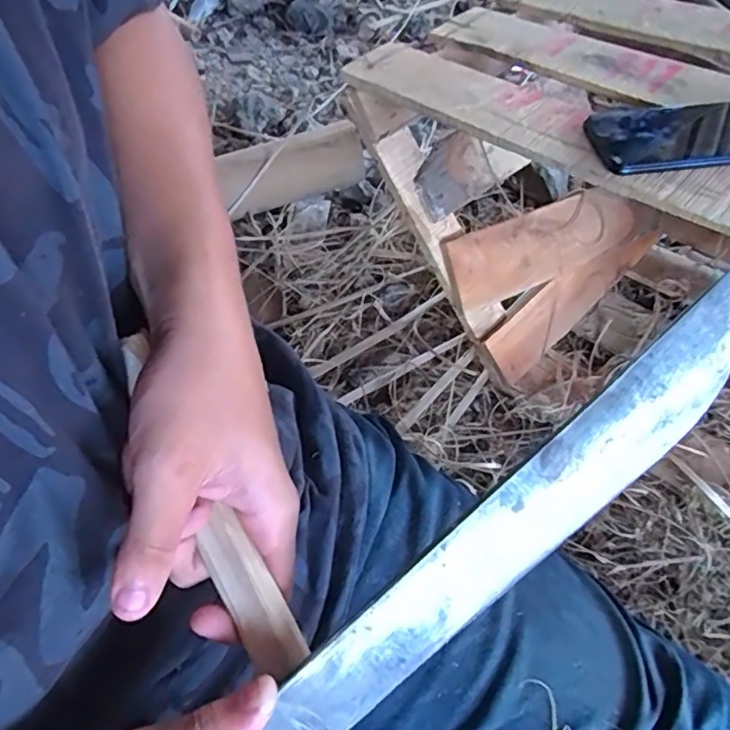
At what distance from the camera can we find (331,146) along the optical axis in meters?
0.832

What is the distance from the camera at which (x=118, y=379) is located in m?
0.252

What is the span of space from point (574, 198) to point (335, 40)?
31.47 inches

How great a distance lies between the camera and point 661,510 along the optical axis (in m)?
0.587

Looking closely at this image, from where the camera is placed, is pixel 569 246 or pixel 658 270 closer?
pixel 569 246

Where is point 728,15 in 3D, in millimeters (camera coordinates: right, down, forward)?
(351, -337, 561)

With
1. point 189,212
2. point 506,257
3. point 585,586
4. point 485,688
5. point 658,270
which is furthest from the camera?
point 658,270

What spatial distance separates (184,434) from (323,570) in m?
0.159

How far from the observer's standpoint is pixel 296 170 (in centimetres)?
87.4

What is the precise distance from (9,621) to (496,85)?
51.8 cm

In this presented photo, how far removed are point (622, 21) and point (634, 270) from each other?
29.3 centimetres

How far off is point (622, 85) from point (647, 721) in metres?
0.491

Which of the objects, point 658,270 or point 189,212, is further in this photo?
point 658,270

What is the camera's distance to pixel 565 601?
0.370 m

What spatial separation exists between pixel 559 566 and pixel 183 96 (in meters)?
0.366

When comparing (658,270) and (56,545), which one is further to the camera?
(658,270)

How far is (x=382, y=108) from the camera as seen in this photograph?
0.561m

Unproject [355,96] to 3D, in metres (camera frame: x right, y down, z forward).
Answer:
(-0.009, -0.251, 0.551)

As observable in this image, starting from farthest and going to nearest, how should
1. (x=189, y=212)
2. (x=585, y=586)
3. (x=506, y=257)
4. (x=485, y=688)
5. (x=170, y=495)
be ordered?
(x=506, y=257), (x=585, y=586), (x=485, y=688), (x=189, y=212), (x=170, y=495)

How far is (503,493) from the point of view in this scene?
0.719 feet

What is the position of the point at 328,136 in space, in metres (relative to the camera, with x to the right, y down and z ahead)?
(-0.051, -0.319, 0.826)

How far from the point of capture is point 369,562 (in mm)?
359

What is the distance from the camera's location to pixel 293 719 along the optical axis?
8.65 inches
